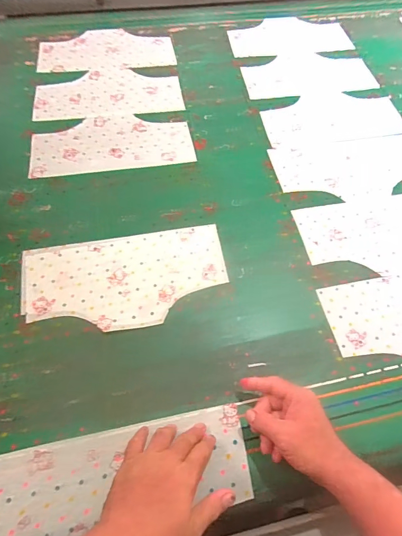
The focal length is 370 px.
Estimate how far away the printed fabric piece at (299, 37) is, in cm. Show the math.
Opposite edges: (228, 40), (345, 31)
True size ≈ 32.2 cm
Size in the image = √((345 − 228)² + (40 − 31)²) = 117 px
Depth = focal length × true size ÷ size in the image = 370 × 32.2 ÷ 117 = 101.8 cm
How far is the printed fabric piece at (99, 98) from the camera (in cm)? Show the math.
Opposite edges: (33, 99), (180, 87)
True size ≈ 33.8 cm
Size in the image = √((180 − 33)² + (99 − 87)²) = 147 px
Depth = focal length × true size ÷ size in the image = 370 × 33.8 ÷ 147 = 85.1 cm
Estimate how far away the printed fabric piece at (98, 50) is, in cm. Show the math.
Opposite edges: (38, 53), (173, 46)
True size ≈ 34.0 cm
Size in the image = √((173 − 38)² + (53 − 46)²) = 135 px
Depth = focal length × true size ÷ size in the image = 370 × 34.0 ÷ 135 = 93.2 cm
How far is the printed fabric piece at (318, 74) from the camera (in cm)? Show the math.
Opposite edges: (243, 80), (369, 69)
True size ≈ 31.0 cm
Size in the image = √((369 − 243)² + (80 − 69)²) = 126 px
Depth = focal length × true size ÷ size in the image = 370 × 31.0 ÷ 126 = 91.0 cm
